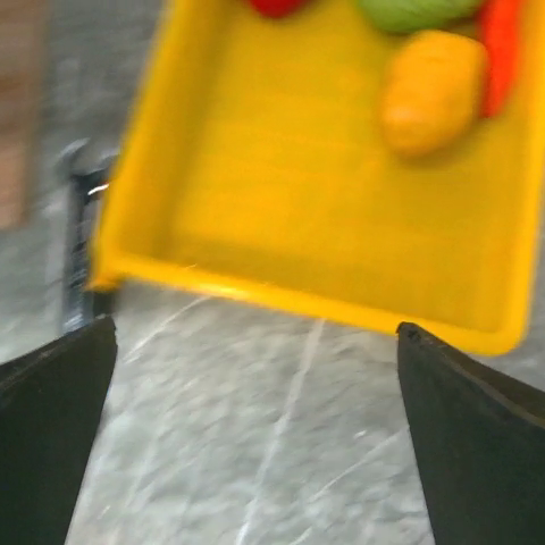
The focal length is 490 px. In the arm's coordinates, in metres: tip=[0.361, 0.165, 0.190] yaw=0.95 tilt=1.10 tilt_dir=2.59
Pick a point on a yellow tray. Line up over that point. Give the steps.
Yellow tray: at (292, 301)
Where the gripper would land: (298, 360)
Offset right in the picture ≈ 0.001 m
Offset up in the picture ≈ 0.029 m
Picture right, in the arm's axes = (cos(yaw), sin(yaw)) = (cos(0.95), sin(0.95)) = (0.582, 0.813)
Picture up, in the arm's axes = (-sin(yaw), cos(yaw)) = (-0.813, 0.582)
Move = offset right × picture right + offset up × picture up = 0.001 × (0.582, 0.813) + 0.029 × (-0.813, 0.582) = (-0.023, 0.018) m
Goal = tip + move = (0.361, 0.165) + (-0.023, 0.018) = (0.338, 0.183) m
Distance to move = √((-0.023)² + 0.018²) = 0.029 m
Already lined up (within 0.02 m)? 0.029 ≥ 0.02, so no
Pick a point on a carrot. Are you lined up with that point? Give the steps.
Carrot: at (503, 52)
Where the gripper would land: (298, 360)
Offset right in the picture ≈ 0.141 m
Offset up in the picture ≈ 0.199 m
Picture right, in the arm's axes = (cos(yaw), sin(yaw)) = (cos(0.95), sin(0.95)) = (0.582, 0.813)
Picture up, in the arm's axes = (-sin(yaw), cos(yaw)) = (-0.813, 0.582)
Move = offset right × picture right + offset up × picture up = 0.141 × (0.582, 0.813) + 0.199 × (-0.813, 0.582) = (-0.080, 0.230) m
Goal = tip + move = (0.361, 0.165) + (-0.080, 0.230) = (0.281, 0.395) m
Distance to move = √((-0.080)² + 0.230²) = 0.244 m
Lined up (within 0.02 m)? 0.244 ≥ 0.02, so no
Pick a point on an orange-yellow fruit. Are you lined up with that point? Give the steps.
Orange-yellow fruit: at (433, 91)
Where the gripper would land: (298, 360)
Offset right in the picture ≈ 0.087 m
Offset up in the picture ≈ 0.158 m
Picture right, in the arm's axes = (cos(yaw), sin(yaw)) = (cos(0.95), sin(0.95)) = (0.582, 0.813)
Picture up, in the arm's axes = (-sin(yaw), cos(yaw)) = (-0.813, 0.582)
Move = offset right × picture right + offset up × picture up = 0.087 × (0.582, 0.813) + 0.158 × (-0.813, 0.582) = (-0.078, 0.163) m
Goal = tip + move = (0.361, 0.165) + (-0.078, 0.163) = (0.283, 0.328) m
Distance to move = √((-0.078)² + 0.163²) = 0.181 m
Lined up (within 0.02 m)? 0.181 ≥ 0.02, so no
